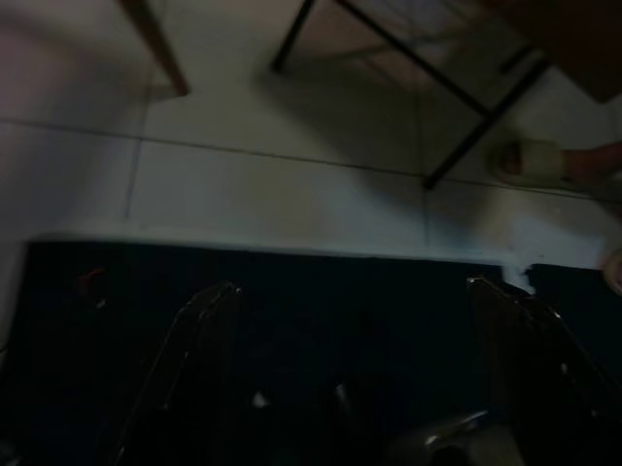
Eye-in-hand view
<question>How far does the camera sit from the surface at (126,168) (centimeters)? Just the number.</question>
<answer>73.8</answer>
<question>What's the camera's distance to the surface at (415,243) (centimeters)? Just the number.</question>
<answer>85.3</answer>
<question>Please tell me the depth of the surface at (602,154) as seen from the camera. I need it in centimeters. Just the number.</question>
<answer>86.9</answer>
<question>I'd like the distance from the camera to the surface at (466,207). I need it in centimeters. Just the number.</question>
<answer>90.9</answer>
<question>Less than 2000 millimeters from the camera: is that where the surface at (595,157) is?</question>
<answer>Yes.</answer>
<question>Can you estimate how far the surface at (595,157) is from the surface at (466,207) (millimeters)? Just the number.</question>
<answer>294</answer>
